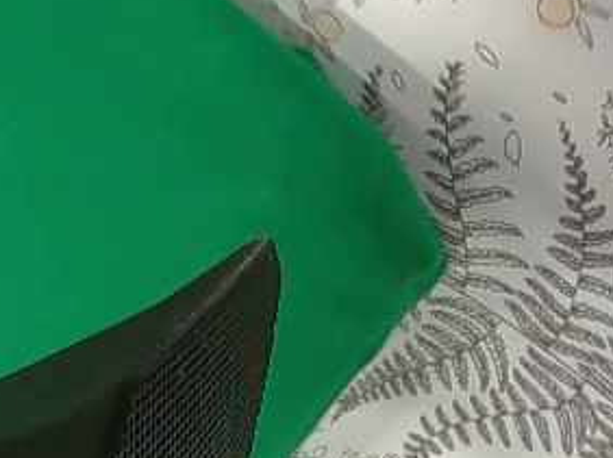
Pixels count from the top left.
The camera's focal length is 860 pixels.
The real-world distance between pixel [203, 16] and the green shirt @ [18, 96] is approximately 2.2 inches.
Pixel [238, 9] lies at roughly 7.9 inches from the camera.
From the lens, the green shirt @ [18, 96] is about 9.0 inches away.
